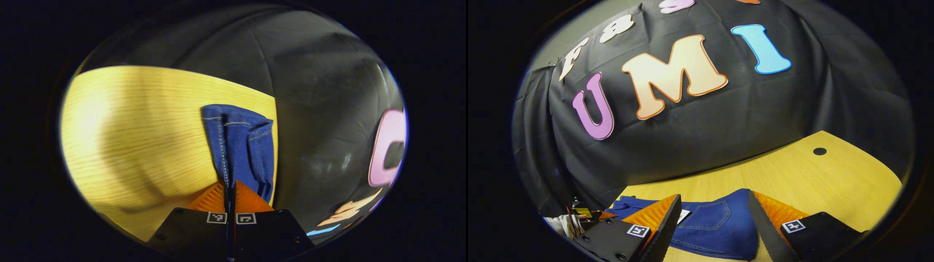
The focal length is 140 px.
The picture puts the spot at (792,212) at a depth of 7.6cm.
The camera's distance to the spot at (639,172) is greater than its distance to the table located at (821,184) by 38.7cm.
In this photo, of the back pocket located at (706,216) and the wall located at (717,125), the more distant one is the wall.
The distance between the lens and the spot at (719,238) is 19.4cm.
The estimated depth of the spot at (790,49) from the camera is 39.6cm.
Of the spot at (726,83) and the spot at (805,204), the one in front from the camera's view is the spot at (805,204).
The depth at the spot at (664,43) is 45.4cm.
